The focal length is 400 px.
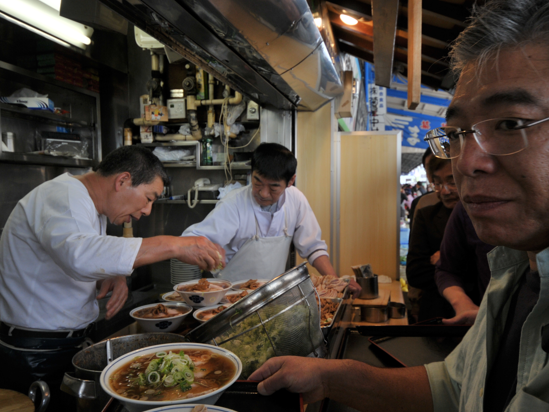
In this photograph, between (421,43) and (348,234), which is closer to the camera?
(421,43)

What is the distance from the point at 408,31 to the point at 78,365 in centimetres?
306

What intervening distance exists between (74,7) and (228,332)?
4.02 metres

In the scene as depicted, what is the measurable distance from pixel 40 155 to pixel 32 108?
0.52m

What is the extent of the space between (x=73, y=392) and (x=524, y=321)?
4.17ft

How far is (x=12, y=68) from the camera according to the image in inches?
159

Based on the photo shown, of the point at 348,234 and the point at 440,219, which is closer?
the point at 440,219

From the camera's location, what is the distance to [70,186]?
228cm

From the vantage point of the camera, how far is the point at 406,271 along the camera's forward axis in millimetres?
3623

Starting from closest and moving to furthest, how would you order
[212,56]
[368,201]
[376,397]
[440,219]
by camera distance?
1. [376,397]
2. [212,56]
3. [440,219]
4. [368,201]

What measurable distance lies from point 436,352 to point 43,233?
6.41 ft

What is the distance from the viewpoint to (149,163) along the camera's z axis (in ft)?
8.58

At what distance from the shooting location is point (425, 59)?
534 centimetres

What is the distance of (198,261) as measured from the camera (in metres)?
2.24

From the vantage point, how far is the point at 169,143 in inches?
224

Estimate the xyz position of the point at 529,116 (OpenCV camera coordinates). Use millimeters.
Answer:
(514, -180, 787)

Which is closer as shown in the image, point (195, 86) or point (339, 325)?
point (339, 325)

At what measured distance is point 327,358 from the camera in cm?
158

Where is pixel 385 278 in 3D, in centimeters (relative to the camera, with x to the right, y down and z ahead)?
(135, 88, 484)

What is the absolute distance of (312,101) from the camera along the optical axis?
4457 mm

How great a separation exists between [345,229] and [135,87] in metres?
3.70

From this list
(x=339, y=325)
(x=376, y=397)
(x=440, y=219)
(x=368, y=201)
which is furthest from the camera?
(x=368, y=201)

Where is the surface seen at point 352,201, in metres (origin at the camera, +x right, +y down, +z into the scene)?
(1.05, -0.07, 5.33)
